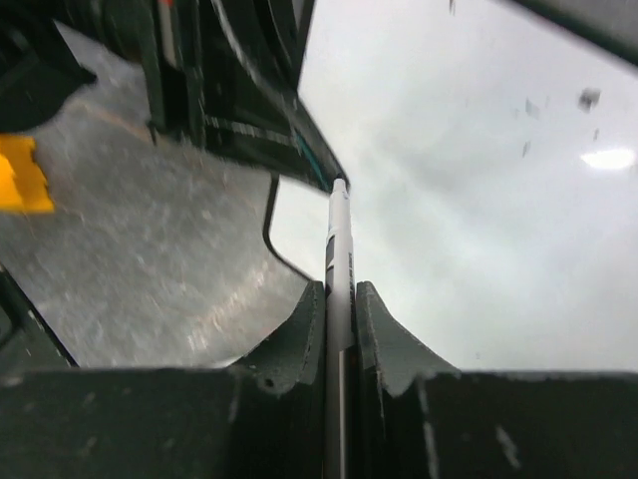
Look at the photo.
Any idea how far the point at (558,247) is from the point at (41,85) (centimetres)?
27.7cm
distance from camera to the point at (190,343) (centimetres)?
33.8cm
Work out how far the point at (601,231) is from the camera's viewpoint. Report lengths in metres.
0.161m
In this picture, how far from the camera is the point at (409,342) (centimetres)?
9.1cm
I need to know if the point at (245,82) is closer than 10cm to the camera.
No
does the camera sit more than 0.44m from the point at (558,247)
No
